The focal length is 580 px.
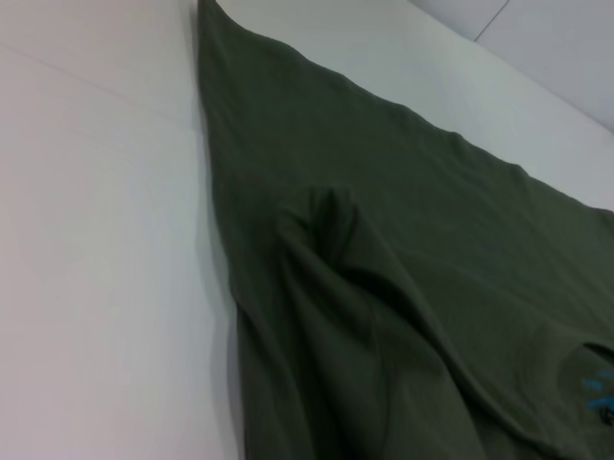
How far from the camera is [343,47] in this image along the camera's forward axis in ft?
1.822

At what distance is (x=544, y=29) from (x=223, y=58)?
706 millimetres

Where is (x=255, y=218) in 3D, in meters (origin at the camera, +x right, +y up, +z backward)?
(-0.022, 0.007, -0.288)

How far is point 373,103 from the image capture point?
48.9 centimetres

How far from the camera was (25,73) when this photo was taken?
0.892ft

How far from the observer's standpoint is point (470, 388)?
0.288 m

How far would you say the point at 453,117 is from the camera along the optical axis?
597 millimetres

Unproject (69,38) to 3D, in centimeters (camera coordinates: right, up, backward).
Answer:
(-12.2, 10.3, -31.1)

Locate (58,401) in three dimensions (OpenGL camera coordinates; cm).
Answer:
(-7.3, -5.0, -17.8)

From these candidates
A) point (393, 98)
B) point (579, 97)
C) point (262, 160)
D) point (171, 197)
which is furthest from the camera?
point (579, 97)

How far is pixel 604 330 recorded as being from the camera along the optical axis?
0.438 metres

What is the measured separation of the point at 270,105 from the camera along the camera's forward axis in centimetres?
38.2

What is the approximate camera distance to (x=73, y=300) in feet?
0.669

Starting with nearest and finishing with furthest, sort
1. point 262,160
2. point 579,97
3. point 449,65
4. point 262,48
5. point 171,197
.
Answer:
1. point 171,197
2. point 262,160
3. point 262,48
4. point 449,65
5. point 579,97

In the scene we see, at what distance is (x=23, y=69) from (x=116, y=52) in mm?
66

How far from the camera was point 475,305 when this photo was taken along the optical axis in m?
0.356

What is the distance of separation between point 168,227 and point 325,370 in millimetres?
91

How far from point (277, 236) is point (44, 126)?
0.373 feet

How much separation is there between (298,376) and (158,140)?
140mm

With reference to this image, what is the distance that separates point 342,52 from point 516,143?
244 millimetres

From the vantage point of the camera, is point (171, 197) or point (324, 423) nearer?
point (324, 423)

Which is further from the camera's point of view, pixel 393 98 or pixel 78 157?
pixel 393 98

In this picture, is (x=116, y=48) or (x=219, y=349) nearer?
(x=219, y=349)
